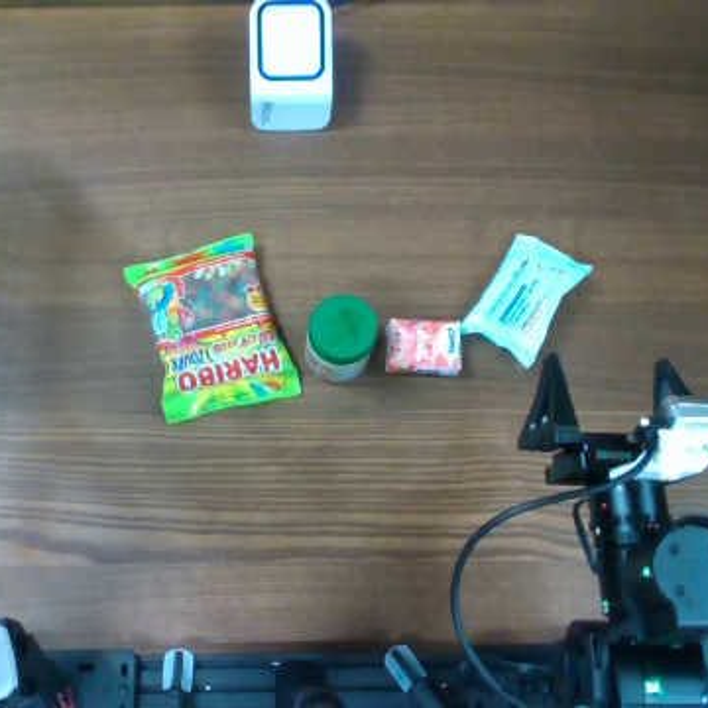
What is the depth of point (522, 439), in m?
0.729
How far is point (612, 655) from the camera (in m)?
0.640
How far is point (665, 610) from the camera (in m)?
0.591
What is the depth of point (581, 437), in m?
0.674
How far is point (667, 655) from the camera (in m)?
0.640
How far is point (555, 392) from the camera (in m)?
0.697
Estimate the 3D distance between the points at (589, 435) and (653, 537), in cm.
9.7
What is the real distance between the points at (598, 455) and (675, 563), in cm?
10.7
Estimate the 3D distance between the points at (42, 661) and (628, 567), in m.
0.457
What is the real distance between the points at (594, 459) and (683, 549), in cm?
10.1
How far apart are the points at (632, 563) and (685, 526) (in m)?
0.048
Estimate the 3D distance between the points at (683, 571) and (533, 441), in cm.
15.4
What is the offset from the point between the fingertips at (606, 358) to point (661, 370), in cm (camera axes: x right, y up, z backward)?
4.7, -1.0, -0.4
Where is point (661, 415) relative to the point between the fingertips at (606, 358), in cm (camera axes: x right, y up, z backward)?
4.7, -4.7, -0.4
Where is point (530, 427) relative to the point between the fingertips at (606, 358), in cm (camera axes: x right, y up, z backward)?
-6.7, -5.6, 1.2
